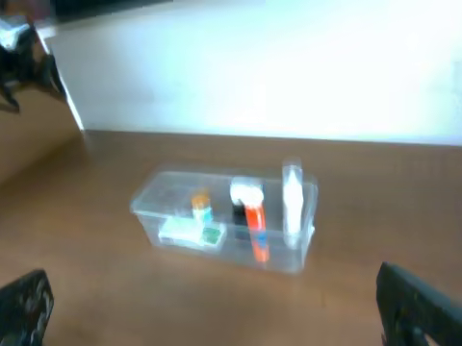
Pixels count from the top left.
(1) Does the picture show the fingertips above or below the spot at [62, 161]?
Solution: In the picture, the fingertips are below the spot at [62, 161].
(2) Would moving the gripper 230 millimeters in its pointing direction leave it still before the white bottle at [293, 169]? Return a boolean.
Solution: true
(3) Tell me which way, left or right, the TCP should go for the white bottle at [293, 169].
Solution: Going by the photo, right.
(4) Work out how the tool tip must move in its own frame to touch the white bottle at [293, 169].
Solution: Shift 142 millimeters to the right, 130 millimeters down and 379 millimeters forward.
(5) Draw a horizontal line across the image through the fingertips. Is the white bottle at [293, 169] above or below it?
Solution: The white bottle at [293, 169] appears above the fingertips in the image.
